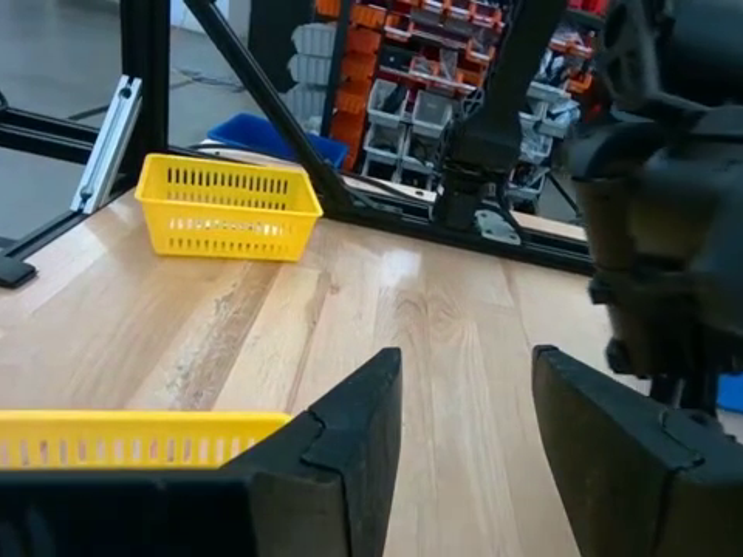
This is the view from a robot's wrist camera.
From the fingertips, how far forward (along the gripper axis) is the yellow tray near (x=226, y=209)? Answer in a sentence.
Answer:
The remaining forward travel before the fingers are even with the yellow tray near (x=226, y=209) is 32.2 cm.
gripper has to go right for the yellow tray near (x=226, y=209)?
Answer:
no
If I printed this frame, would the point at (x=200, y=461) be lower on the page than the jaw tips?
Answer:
Yes.
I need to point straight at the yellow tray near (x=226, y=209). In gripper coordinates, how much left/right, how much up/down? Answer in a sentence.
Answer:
The sideways and vertical offset from the gripper's axis to the yellow tray near (x=226, y=209) is 17.4 cm to the left and 3.6 cm down.
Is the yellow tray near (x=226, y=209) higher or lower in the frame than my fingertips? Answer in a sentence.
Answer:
The yellow tray near (x=226, y=209) is higher in the frame.
